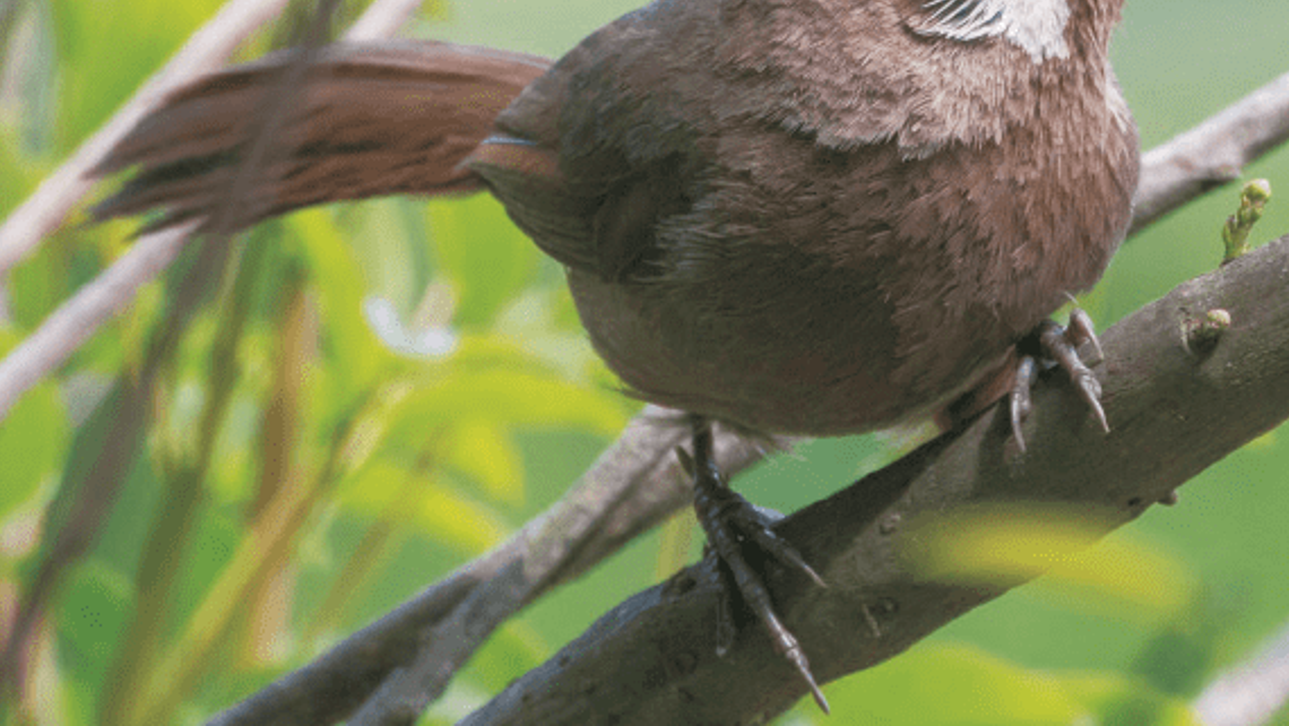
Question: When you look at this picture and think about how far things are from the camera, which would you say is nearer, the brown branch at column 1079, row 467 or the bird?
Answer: The brown branch, by the look of it.

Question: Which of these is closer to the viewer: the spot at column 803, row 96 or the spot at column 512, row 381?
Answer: Going with the spot at column 803, row 96.

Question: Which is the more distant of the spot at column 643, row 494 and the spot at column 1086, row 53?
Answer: That would be the spot at column 643, row 494.

